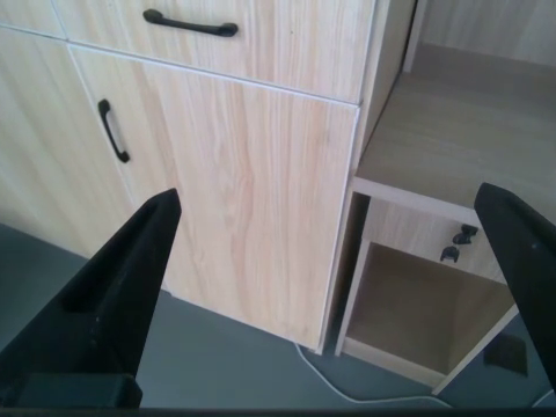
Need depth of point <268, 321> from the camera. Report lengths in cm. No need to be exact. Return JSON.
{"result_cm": 95}
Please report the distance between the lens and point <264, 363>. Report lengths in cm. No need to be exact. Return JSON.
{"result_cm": 102}
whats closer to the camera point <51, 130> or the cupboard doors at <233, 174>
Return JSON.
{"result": "cupboard doors at <233, 174>"}
